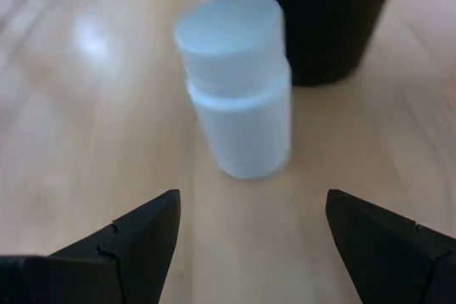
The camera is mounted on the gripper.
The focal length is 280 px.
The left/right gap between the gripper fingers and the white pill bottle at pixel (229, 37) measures 1.0 cm to the left.
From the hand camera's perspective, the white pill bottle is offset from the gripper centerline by 5.9 cm up.
